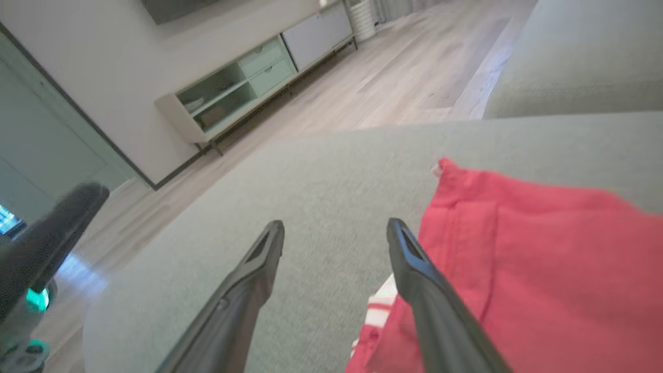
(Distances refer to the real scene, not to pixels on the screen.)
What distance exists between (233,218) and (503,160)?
311 millimetres

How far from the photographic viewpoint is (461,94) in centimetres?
111.8

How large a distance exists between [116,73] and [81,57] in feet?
0.622

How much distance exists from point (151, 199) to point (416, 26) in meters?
2.836

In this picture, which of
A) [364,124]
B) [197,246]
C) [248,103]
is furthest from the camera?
[248,103]

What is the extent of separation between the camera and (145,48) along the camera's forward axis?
1680mm

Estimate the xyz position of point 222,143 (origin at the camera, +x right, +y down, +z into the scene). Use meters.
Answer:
(-0.902, -0.523, 2.102)

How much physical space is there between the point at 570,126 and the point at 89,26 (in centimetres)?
234.2

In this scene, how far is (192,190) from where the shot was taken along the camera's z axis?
1.609m

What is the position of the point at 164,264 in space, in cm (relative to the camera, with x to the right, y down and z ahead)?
(-22.1, 7.7, 33.3)

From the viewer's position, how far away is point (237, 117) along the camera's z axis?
1923 millimetres

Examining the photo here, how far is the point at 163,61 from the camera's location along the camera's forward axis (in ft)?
5.805

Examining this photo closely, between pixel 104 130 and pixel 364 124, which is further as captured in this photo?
pixel 104 130

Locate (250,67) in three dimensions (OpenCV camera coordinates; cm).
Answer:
(-60.7, -104.3, 189.1)

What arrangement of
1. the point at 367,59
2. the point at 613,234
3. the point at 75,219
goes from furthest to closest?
the point at 367,59
the point at 75,219
the point at 613,234

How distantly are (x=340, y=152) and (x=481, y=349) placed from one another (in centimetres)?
32.7

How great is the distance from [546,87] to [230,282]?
48.1 cm

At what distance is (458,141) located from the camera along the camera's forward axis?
0.886 feet

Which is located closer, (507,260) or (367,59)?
(507,260)

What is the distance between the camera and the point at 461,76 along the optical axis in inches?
49.24

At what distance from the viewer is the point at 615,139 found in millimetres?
190

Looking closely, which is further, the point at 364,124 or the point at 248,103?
the point at 248,103

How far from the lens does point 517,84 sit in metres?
0.390
